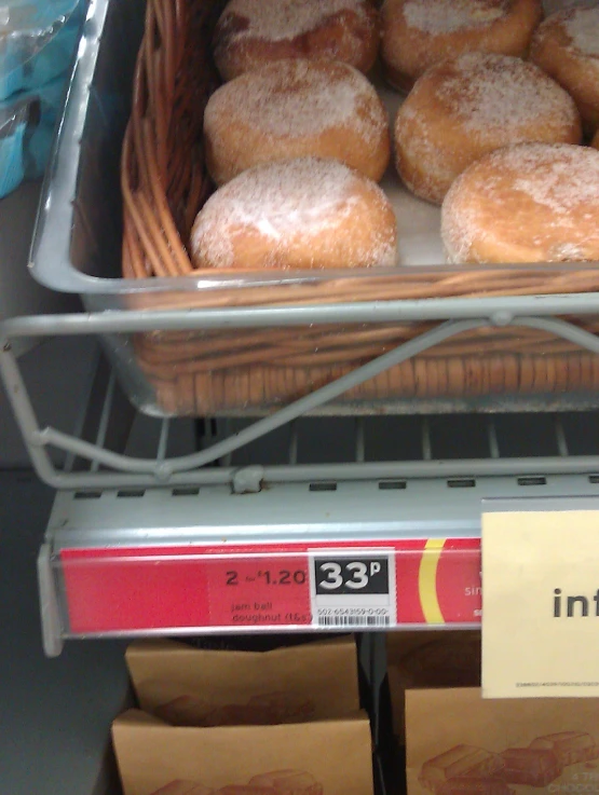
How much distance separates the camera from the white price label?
Depth: 21.2 in.

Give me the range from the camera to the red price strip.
It's roughly 21.3 in from the lens.

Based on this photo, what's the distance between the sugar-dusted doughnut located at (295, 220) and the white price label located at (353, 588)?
Roughly 6.5 in in a straight line.

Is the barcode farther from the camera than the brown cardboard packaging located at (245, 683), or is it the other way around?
Farther: the brown cardboard packaging

